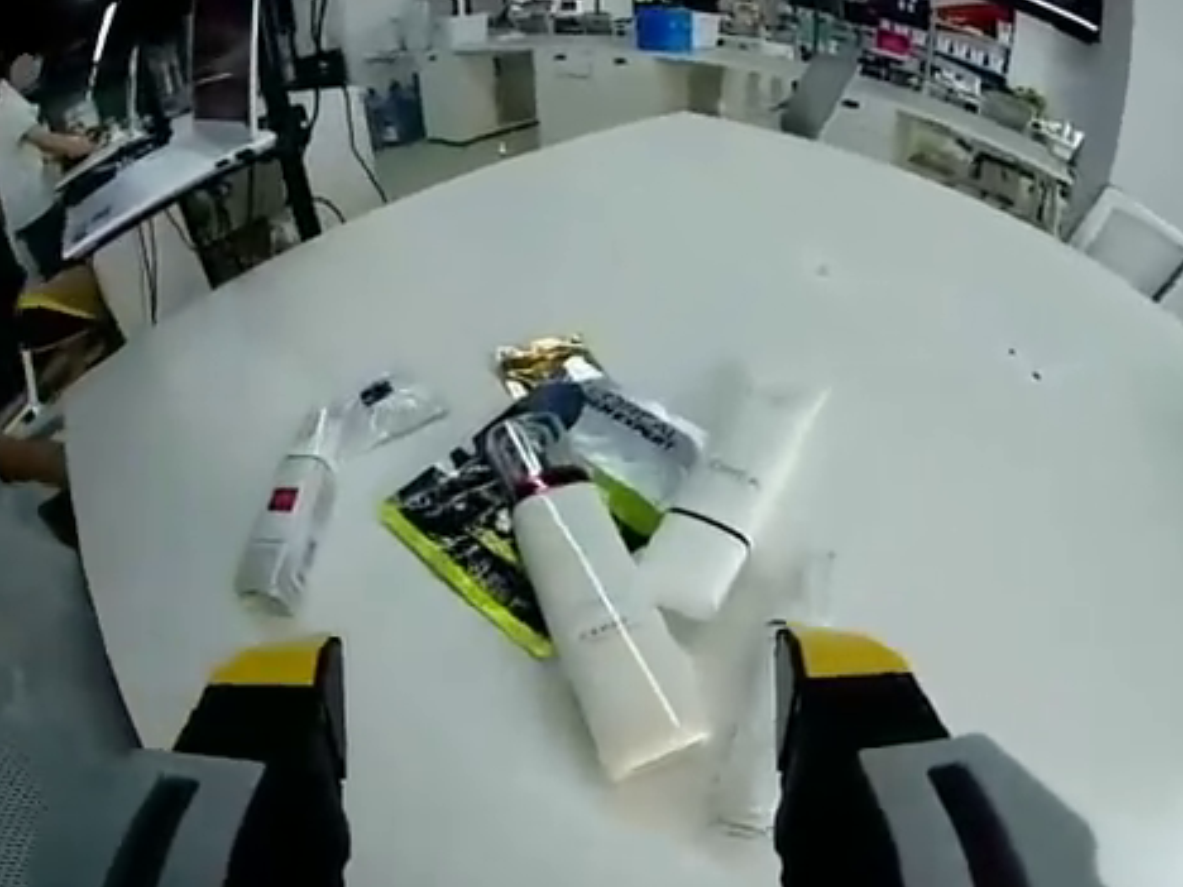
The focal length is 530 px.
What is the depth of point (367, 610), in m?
0.221
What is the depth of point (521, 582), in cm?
23.0
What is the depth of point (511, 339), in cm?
37.6
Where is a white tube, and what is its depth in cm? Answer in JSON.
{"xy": [696, 554], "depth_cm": 20.7}
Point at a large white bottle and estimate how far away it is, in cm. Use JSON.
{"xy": [633, 681], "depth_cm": 15.9}
